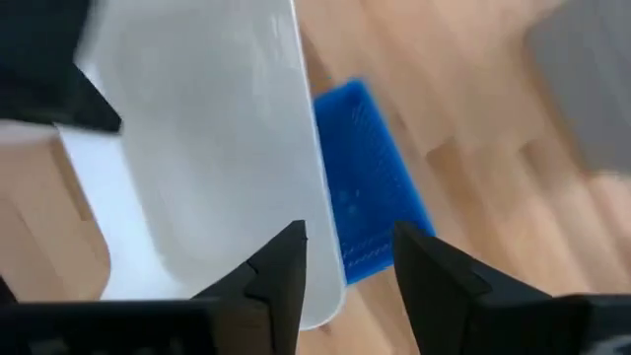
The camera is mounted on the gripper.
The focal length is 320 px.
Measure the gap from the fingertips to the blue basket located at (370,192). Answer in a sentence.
It measures 22.2 centimetres.
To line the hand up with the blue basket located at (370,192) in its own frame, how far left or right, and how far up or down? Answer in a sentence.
Move the gripper 4.0 centimetres to the right and 7.3 centimetres down.
